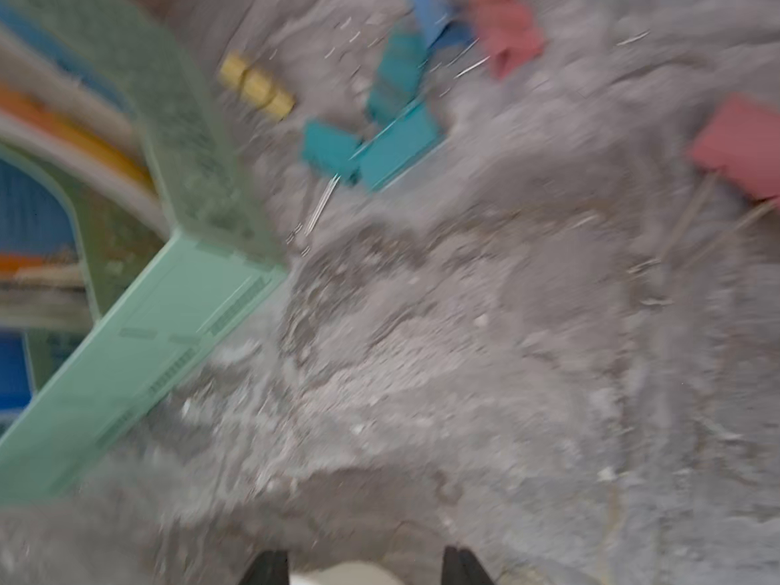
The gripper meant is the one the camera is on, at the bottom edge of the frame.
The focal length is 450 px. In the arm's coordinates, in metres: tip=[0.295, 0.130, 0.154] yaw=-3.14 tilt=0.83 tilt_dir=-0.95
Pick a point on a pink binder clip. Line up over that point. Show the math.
Pink binder clip: pixel (776, 156)
Where the gripper would land: (532, 481)
Error right in the image ≈ 0.102 m
Error up in the image ≈ 0.124 m
Image right, in the arm's axes = (cos(yaw), sin(yaw)) = (cos(-3.14), sin(-3.14)) = (-1.000, -0.002)
Image up, in the arm's axes = (-sin(yaw), cos(yaw)) = (0.002, -1.000)
Move = error right * image right + error up * image up = 0.102 * (-1.000, -0.002) + 0.124 * (0.002, -1.000) = (-0.102, -0.124) m
Goal = tip + move = (0.295, 0.130) + (-0.102, -0.124) = (0.193, 0.006) m
Length of the move = sqrt((-0.102)^2 + (-0.124)^2) = 0.161 m
Lined up before moving (within 0.02 m)? 0.161 >= 0.02, so no
